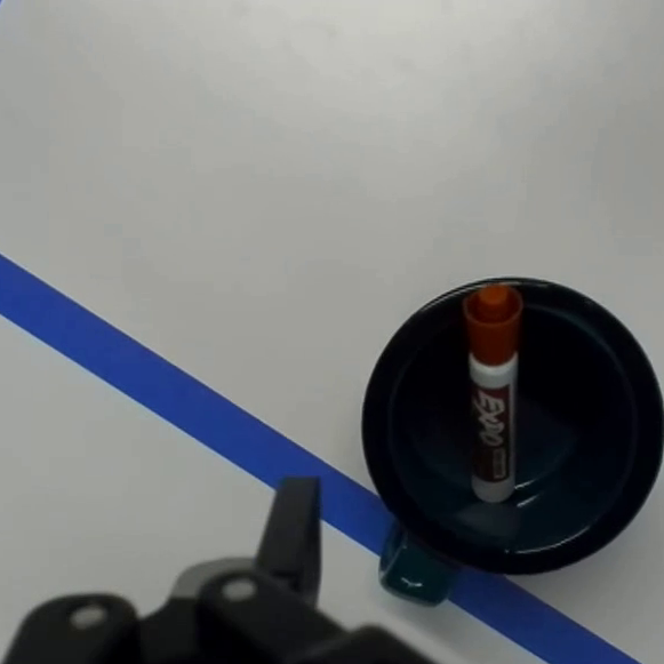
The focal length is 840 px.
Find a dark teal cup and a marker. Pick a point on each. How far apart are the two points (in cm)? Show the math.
Dark teal cup: pixel (589, 396), depth ≈ 32.7 cm
Marker: pixel (493, 304), depth ≈ 26.3 cm
Difference in the image plane ≈ 5.3 cm
Depth difference = 32.7 − 26.3 = 6.4 cm
Total distance = √(difference in the image plane² + depth difference²) = √(5.3² + 6.4²) = 8.3 cm
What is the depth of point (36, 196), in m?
0.372
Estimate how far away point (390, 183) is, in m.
0.364
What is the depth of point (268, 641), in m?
0.103
